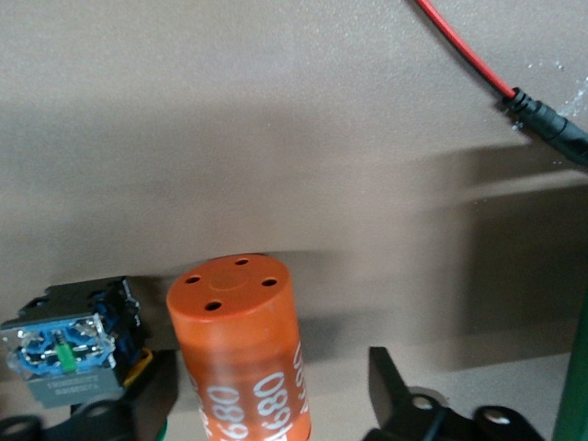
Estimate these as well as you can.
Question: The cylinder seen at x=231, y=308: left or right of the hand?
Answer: Confirmed: left.

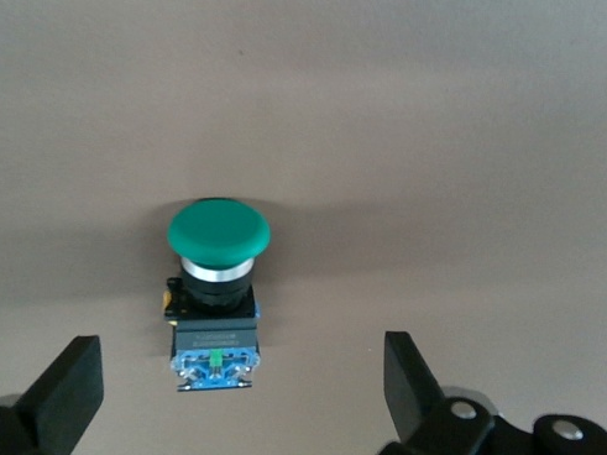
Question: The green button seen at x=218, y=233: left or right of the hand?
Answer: Confirmed: left.

